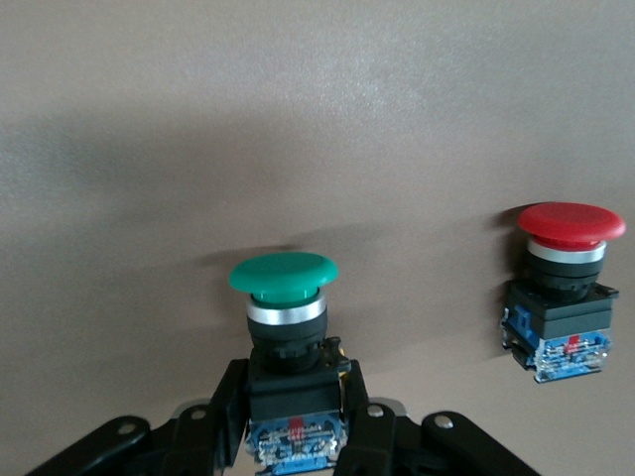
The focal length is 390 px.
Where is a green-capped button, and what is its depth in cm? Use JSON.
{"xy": [281, 280], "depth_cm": 13.1}
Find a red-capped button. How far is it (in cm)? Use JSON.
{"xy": [561, 225], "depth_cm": 15.7}
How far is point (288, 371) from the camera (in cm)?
13.6
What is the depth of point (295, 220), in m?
0.17
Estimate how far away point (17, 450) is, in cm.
18.0
